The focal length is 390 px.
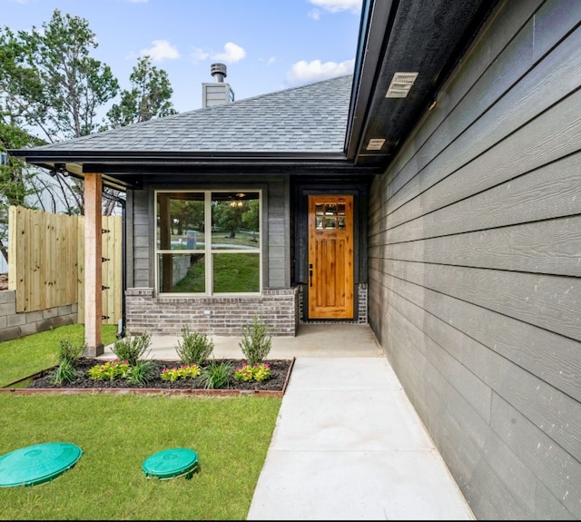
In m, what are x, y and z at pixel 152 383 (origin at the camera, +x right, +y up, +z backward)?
(-1.35, -1.20, -3.85)

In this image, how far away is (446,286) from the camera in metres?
2.33

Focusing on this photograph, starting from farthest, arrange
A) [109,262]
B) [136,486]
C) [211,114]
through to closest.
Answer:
[109,262], [211,114], [136,486]

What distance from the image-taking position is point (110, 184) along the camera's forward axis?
20.6ft

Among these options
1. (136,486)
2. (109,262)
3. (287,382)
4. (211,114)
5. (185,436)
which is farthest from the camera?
(109,262)

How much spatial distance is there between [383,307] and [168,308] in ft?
10.5

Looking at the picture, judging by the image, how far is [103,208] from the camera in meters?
13.5

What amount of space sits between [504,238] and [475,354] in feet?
2.00

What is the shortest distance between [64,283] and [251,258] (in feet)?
11.4

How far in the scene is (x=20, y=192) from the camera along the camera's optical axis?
9383mm

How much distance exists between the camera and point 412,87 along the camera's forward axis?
2619mm

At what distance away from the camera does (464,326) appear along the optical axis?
2.04 m

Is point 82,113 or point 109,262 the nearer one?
point 109,262

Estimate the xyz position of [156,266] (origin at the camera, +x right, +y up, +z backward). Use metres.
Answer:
(-2.05, -0.08, -6.01)

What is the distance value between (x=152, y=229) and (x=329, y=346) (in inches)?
125

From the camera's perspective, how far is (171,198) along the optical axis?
607cm

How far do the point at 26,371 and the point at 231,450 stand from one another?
3028 mm

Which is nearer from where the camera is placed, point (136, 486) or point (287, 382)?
point (136, 486)

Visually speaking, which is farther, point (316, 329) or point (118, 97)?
point (118, 97)

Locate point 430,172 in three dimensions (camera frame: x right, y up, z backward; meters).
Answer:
(0.97, 0.61, -2.72)

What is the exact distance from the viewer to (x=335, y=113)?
609 cm

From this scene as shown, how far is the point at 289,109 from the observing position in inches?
249

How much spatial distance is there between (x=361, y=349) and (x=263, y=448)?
2.82 m
